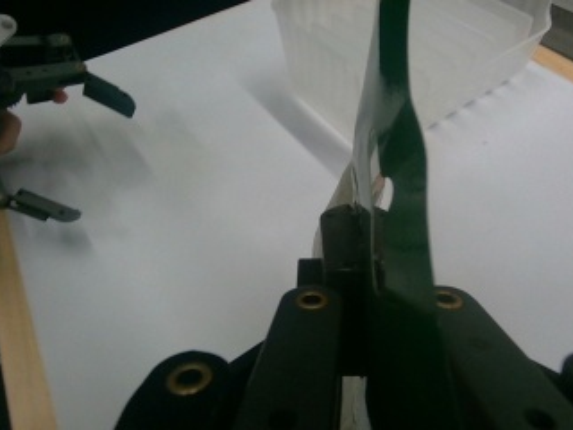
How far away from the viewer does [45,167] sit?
366 millimetres

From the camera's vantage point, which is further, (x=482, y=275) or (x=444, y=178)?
(x=444, y=178)

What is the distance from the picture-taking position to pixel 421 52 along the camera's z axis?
0.39 meters

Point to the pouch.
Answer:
(398, 135)

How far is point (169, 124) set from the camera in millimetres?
383

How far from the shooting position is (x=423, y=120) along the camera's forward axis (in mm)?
323

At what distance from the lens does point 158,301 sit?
0.28m

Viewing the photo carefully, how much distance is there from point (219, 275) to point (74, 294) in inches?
4.10

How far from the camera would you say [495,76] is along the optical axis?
33.9 centimetres

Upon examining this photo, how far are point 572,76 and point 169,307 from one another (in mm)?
454

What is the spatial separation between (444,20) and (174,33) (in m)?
0.31

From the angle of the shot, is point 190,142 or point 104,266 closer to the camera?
point 104,266

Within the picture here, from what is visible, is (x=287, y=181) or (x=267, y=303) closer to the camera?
(x=267, y=303)

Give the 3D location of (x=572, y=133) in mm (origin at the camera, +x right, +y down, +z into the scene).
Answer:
(252, -72, 321)

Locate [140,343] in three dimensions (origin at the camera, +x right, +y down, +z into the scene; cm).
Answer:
(-9.5, 8.5, 26.5)

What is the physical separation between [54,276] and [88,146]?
134 millimetres

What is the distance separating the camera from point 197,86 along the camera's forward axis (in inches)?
16.17

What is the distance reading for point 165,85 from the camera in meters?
0.42
